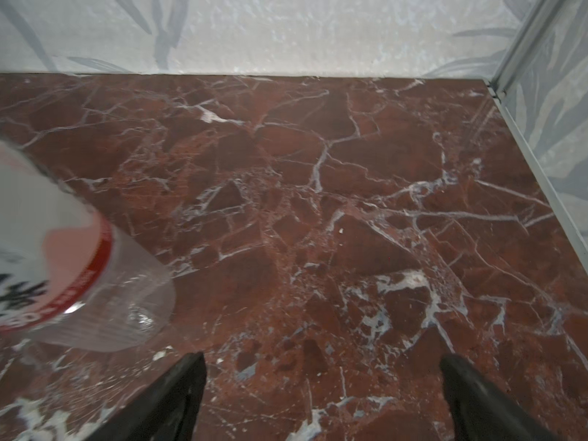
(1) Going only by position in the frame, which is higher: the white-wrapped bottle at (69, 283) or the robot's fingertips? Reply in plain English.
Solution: In the frame, the white-wrapped bottle at (69, 283) appears higher than the robot's fingertips.
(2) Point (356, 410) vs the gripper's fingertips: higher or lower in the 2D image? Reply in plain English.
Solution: In the 2D image, point (356, 410) appears lower than the gripper's fingertips.
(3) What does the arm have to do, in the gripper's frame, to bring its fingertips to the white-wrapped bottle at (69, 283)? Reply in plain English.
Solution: 5.2 inches to the left, 0.1 inches up and 1.6 inches forward to get there.
